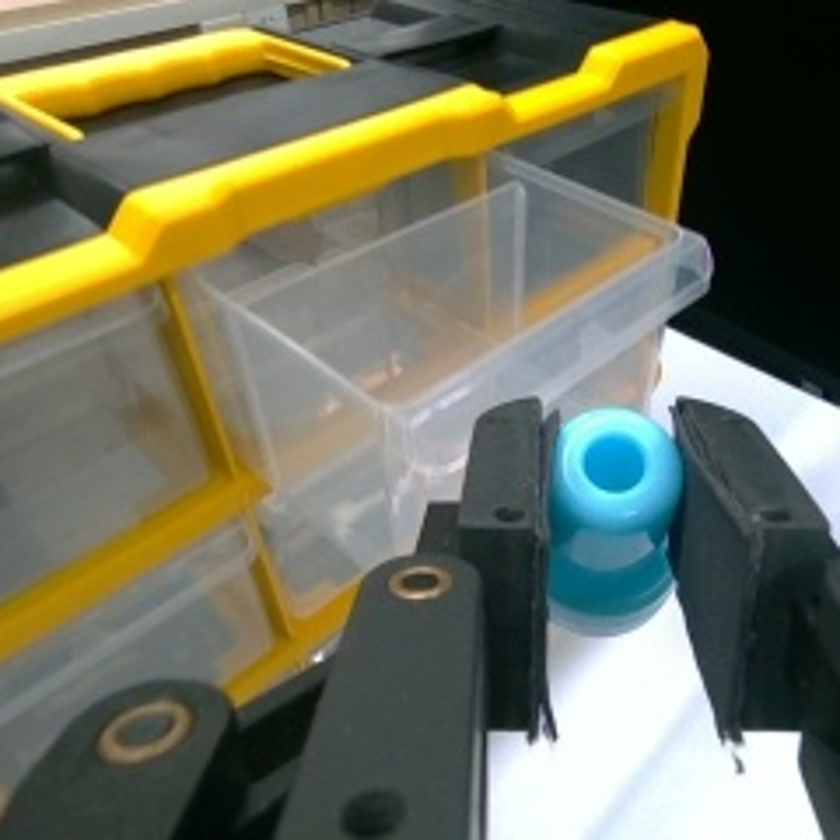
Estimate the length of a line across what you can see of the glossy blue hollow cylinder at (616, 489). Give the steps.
True size ≈ 3.0 cm
Edge pixels: (616, 407), (616, 631)
Size in pixels = 631 - 407 = 224 px
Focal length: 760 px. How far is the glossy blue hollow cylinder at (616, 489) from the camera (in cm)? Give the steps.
Distance from the camera = focal length * true size / size in pixels = 760 * 3.0 / 224 = 10.2 cm
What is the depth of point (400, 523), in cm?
19.2
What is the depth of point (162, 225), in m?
0.191
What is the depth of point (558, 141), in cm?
29.2
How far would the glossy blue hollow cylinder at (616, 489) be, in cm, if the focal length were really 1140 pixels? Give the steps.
Distance from the camera = focal length * true size / size in pixels = 1140 * 3.0 / 224 = 15.3 cm
